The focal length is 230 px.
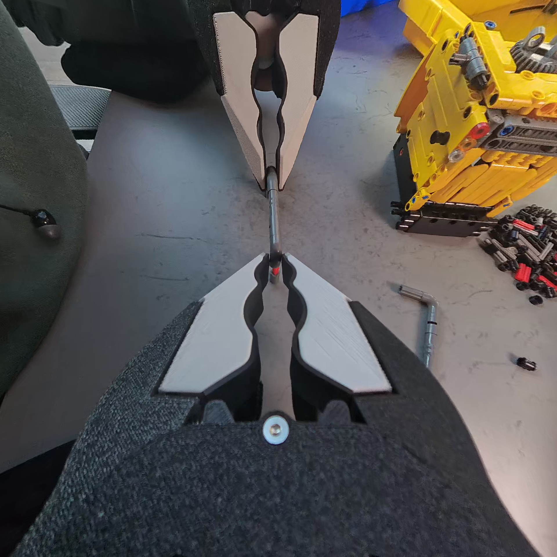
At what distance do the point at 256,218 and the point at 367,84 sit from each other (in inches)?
9.28

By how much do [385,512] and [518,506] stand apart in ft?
0.629

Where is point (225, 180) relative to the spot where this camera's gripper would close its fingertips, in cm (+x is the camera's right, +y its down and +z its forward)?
(-5.0, -7.9, 7.0)

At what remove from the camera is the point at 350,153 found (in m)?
0.243

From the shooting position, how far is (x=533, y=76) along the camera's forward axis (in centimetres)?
12.7

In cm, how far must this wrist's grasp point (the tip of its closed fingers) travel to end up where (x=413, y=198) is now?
12.6

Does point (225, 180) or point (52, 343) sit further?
point (225, 180)

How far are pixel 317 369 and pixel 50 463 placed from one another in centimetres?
16.7

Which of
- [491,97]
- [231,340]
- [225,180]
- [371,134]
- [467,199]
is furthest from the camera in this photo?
[371,134]

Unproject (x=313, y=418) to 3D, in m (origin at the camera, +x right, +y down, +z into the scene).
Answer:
(0.023, 0.092, 0.154)

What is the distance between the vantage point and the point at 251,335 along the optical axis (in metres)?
0.080

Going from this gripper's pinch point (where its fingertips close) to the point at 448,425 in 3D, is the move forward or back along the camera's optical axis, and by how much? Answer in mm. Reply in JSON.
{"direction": "back", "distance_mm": 96}

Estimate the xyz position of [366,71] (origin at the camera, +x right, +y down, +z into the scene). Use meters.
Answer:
(0.111, -0.261, 0.294)

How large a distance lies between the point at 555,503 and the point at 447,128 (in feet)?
0.795

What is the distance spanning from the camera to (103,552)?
0.120ft

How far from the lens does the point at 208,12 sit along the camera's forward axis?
0.456ft

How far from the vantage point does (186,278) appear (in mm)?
185

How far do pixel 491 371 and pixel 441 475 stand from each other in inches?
7.09

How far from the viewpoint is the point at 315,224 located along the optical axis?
0.209m

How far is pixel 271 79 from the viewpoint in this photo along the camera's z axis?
198mm

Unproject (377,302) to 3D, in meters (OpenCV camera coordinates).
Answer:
(0.079, 0.019, 0.186)

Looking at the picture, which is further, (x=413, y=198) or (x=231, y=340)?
(x=413, y=198)

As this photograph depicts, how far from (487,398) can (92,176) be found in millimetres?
368

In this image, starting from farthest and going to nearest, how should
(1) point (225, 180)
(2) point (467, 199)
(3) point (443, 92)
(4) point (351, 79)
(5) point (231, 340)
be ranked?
(4) point (351, 79) → (1) point (225, 180) → (2) point (467, 199) → (3) point (443, 92) → (5) point (231, 340)

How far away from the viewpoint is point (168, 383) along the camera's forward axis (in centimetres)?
6.5

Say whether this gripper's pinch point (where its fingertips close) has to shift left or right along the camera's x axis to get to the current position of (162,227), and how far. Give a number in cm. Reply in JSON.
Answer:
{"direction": "left", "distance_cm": 9.9}

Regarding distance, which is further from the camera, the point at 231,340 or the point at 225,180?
the point at 225,180
